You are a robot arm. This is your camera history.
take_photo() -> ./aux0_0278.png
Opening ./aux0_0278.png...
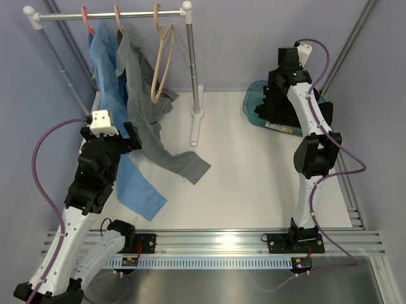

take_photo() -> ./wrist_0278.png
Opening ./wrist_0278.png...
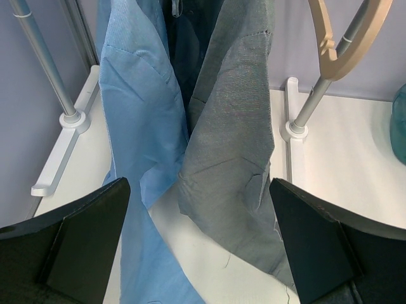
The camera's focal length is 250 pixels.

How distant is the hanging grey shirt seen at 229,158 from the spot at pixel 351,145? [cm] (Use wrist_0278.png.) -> 47.8cm
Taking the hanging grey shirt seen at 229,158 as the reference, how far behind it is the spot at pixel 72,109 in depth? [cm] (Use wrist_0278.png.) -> 27.0cm
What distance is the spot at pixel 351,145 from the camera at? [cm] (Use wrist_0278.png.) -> 59.6cm
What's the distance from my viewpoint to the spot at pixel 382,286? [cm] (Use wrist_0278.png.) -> 6.2cm
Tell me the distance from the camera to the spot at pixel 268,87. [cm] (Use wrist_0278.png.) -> 17.0cm
